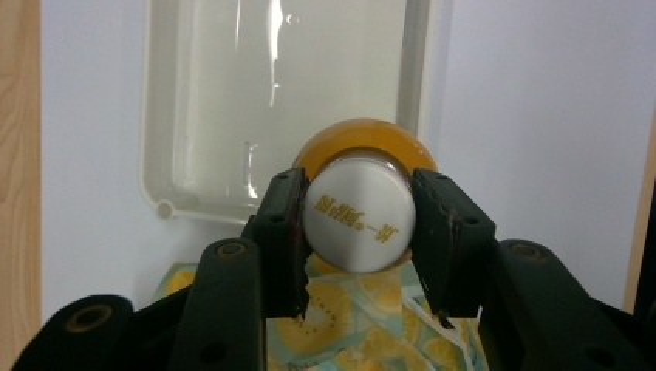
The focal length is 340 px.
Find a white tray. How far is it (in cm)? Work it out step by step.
Position in the image: (265, 70)
Edge pixels: (144, 112), (418, 112)
Size in pixels = 418 - 144 = 274 px
True size: about 20.6 cm
Depth = focal length * true size / size in pixels = 340 * 20.6 / 274 = 25.6 cm
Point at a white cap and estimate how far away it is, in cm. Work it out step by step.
Position in the image: (358, 212)
Edge pixels: (358, 158), (358, 271)
Size in pixels = 271 - 158 = 113 px
True size: about 3.1 cm
Depth = focal length * true size / size in pixels = 340 * 3.1 / 113 = 9.3 cm
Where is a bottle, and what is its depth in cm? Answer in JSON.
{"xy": [342, 228], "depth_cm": 9.2}
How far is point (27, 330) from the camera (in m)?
0.343
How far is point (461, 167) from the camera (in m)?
0.258
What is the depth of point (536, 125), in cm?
24.8
